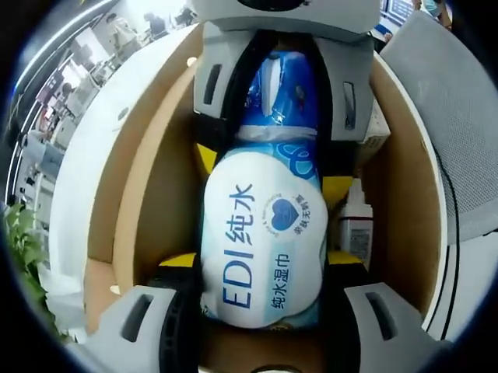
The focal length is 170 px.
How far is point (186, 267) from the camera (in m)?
0.077
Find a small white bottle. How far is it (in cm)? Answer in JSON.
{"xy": [356, 214], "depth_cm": 10.8}
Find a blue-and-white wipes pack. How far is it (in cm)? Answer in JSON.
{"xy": [265, 224], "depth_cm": 8.7}
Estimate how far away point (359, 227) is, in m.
0.104
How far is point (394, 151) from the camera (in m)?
0.087
